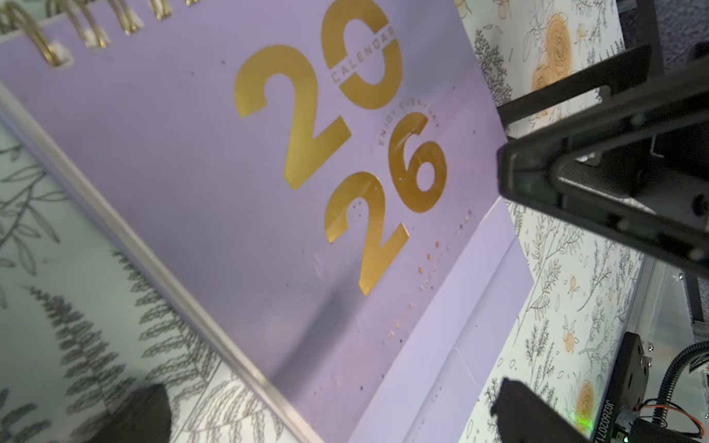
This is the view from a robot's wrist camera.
**Estimate, in the real 3D scene, the distance from pixel <235, 238> to pixel <423, 38>. [centimetres]**
Straight line: 11.2 cm.

**Between pixel <423, 38> and pixel <44, 41>, what's closest to the camera?**
Pixel <44, 41>, I think.

**What's the camera depth reading for pixel <532, 231> in centimetres?**
23.7 cm from the camera.

**Using depth, how far is pixel <157, 116> from pixel <44, 41> in centimetres?**
It's about 2.7 cm.

